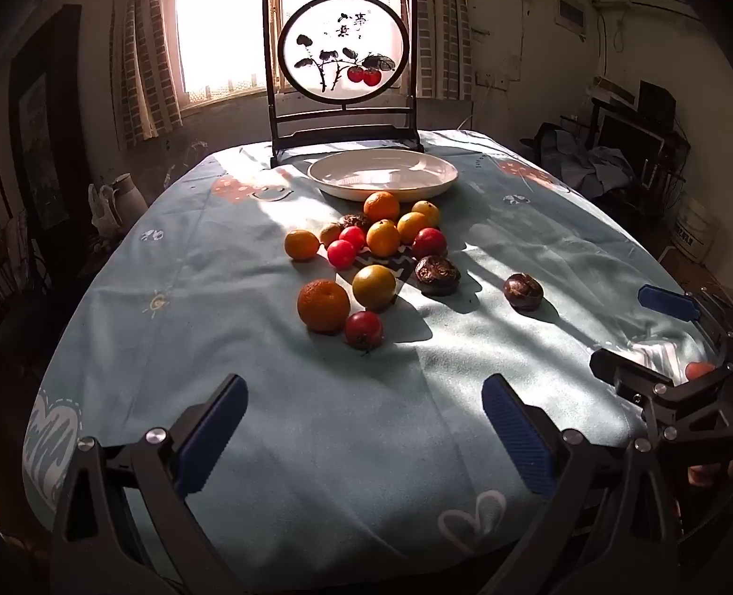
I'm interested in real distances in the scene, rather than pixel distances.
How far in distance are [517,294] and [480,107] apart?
1.336m

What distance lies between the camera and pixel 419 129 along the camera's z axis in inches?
46.44

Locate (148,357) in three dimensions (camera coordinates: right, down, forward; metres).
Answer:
(-0.208, 0.059, 0.215)

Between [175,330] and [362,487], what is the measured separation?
22.5 centimetres

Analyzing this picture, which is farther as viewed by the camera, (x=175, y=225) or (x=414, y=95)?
(x=414, y=95)

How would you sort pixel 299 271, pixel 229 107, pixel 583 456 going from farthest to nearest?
pixel 229 107 → pixel 299 271 → pixel 583 456

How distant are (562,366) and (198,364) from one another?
1.016ft

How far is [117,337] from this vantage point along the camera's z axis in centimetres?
22.8

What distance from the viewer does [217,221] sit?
1.282 feet

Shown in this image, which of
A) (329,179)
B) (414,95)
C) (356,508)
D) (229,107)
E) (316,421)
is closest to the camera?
(356,508)

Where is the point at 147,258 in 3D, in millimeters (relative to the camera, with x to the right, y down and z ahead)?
(-317, -56, 328)

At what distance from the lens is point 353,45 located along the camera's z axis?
0.473 metres

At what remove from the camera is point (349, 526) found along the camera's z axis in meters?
0.122

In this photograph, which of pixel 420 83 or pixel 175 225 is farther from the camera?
pixel 420 83

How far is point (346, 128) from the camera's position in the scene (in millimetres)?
621

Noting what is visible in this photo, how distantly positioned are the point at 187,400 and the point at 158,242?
0.294 m

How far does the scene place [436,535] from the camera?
11.6 centimetres

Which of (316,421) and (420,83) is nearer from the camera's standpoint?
(316,421)

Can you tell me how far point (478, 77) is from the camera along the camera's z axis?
1025mm

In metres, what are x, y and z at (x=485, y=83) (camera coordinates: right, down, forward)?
(0.591, -1.048, 1.045)

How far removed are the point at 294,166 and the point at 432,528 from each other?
1.998 feet

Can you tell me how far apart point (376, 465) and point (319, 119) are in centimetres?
130.4

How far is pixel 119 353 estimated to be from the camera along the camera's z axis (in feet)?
0.700
